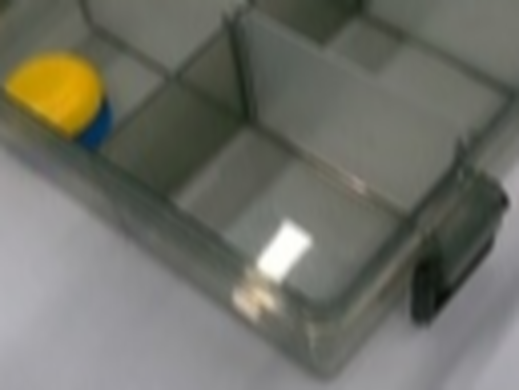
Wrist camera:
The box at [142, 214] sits 18.9cm from the camera.
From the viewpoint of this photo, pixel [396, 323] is 20.6cm away.
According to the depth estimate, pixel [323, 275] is 21.4cm from the camera.
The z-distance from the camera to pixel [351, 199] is 22.5cm.
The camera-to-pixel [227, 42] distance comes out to 21.1cm.
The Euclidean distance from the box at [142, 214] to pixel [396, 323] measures 6.5cm.
